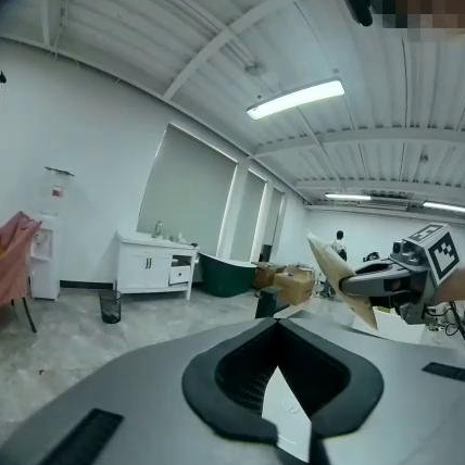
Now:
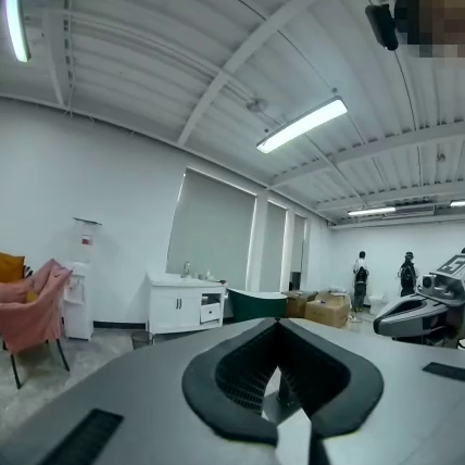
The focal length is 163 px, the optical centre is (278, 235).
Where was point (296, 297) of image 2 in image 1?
[265, 267]
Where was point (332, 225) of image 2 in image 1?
[308, 204]
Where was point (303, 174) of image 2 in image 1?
[288, 148]
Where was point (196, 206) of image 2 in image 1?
[174, 165]
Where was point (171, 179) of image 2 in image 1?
[151, 134]
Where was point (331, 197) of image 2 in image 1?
[312, 176]
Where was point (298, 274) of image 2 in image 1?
[269, 247]
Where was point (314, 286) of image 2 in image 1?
[283, 259]
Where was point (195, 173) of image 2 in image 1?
[177, 130]
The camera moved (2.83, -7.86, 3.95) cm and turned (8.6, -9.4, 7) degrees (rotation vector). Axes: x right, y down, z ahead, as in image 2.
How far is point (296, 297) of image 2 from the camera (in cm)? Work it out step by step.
Same point in image 1: (265, 267)
Lens distortion: small
With the camera's turn undone = (265, 267) rotated by (-8.6, 9.4, -7) degrees = (298, 293)
Parallax in y = 293 - 297 = -4 px, too small to triangulate
Depth ≈ 323.5 cm
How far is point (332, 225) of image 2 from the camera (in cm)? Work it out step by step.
Same point in image 1: (308, 204)
Lens distortion: small
With the camera's turn undone = (308, 204) rotated by (-8.6, 9.4, -7) degrees = (333, 223)
Parallax in y = 223 - 225 = -2 px, too small to triangulate
Depth ≈ 540.6 cm
